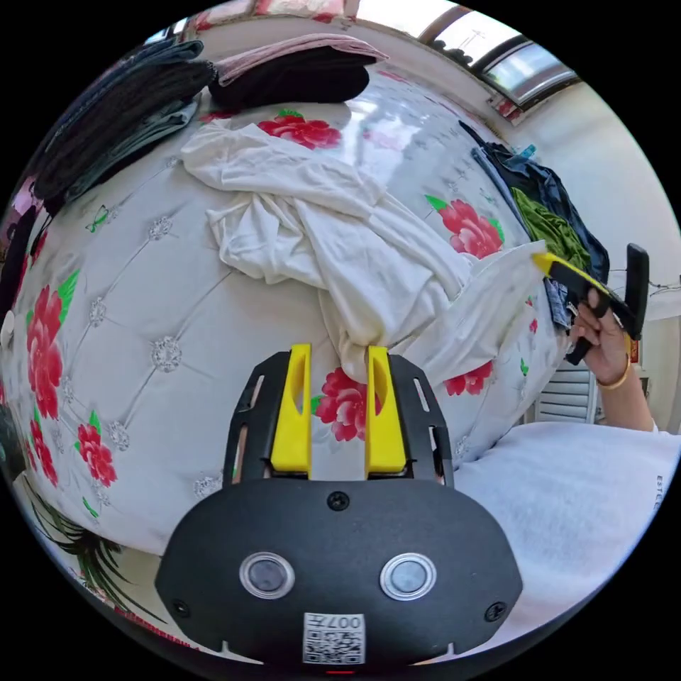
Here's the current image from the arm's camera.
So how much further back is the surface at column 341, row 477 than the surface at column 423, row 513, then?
140 millimetres
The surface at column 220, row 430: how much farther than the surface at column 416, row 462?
94 millimetres
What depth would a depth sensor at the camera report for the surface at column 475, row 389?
243 millimetres
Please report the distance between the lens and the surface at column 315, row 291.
194 millimetres
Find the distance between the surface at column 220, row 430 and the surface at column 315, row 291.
163 millimetres
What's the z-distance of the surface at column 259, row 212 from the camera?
171 millimetres
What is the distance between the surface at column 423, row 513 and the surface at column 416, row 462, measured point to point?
21 millimetres
